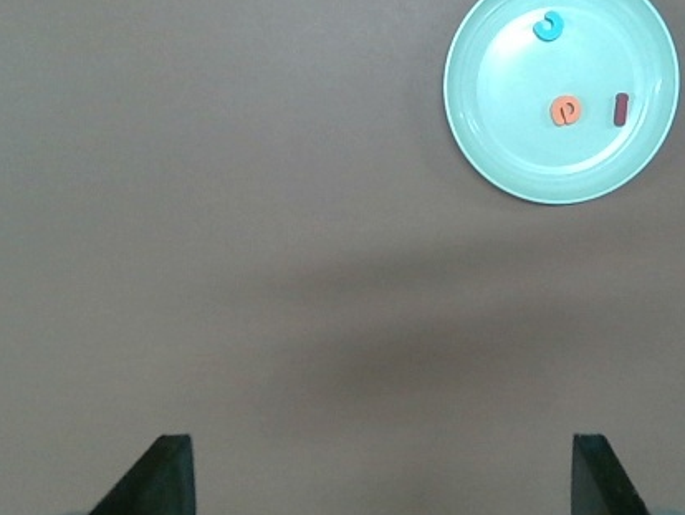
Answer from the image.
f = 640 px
From the hand camera, give the green plate at pixel (493,125)'s vertical offset from the gripper centerline.
up by 3.8 inches
Is the green plate at pixel (493,125) sitting left or right of the fingertips?
right
40 inches forward along the gripper axis — would that still leave it short of the green plate at pixel (493,125)?
no
